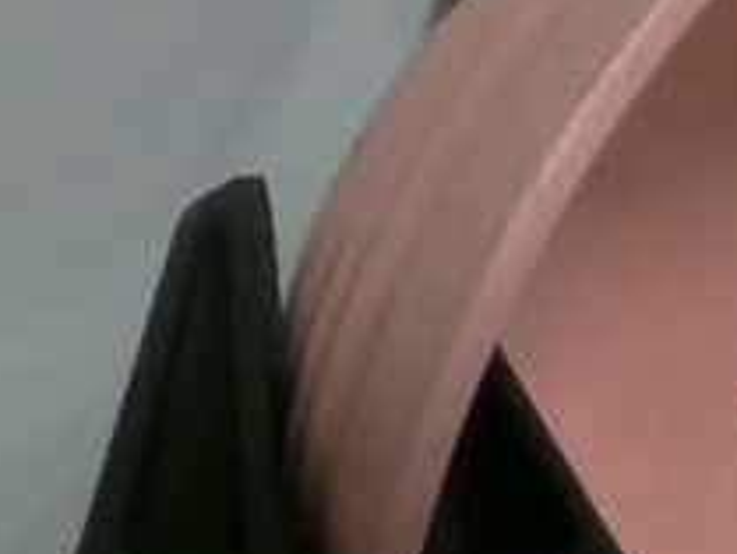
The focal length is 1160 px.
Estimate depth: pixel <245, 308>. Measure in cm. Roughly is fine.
10cm

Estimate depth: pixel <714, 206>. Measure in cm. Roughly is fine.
15cm

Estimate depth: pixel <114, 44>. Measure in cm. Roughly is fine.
29cm

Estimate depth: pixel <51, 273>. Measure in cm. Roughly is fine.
34cm

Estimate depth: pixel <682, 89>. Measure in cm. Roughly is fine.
14cm

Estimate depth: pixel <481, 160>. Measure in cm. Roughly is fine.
8cm

